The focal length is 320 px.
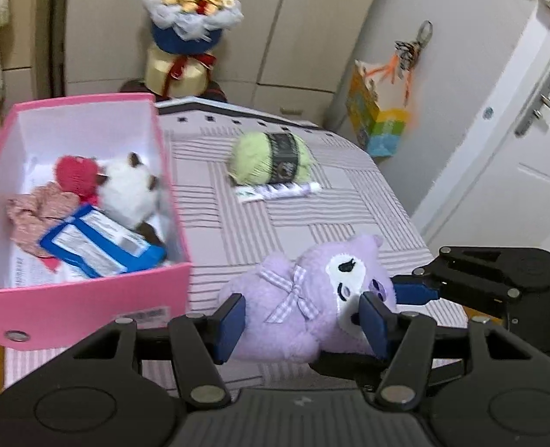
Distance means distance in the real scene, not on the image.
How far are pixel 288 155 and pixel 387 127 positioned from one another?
56.3 centimetres

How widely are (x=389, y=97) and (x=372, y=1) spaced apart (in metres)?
0.51

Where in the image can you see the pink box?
(79,300)

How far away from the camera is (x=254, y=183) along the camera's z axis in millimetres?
470

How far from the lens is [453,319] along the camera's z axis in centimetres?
40.5

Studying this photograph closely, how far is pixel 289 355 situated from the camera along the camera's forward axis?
0.15 m

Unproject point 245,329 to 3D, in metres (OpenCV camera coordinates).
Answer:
(-0.015, 0.052, 0.154)

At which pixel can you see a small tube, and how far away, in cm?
(277, 191), 47.6 cm

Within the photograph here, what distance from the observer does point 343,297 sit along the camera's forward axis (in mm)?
162

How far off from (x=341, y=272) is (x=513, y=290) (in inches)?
3.96

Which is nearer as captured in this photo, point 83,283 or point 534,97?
point 83,283

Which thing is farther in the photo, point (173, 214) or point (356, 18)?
point (356, 18)

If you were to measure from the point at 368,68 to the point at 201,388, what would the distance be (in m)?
1.03

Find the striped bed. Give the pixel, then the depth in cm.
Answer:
(297, 226), 46.0 cm

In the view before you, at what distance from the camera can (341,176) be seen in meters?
0.58

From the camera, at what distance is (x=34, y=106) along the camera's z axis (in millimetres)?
324

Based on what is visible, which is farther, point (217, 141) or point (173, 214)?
point (217, 141)

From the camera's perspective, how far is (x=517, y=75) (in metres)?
0.57

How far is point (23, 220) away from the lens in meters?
0.28

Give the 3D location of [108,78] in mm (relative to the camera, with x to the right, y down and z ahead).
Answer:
(-576, -489, 919)

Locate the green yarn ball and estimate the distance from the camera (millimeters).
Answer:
(265,159), 448 millimeters
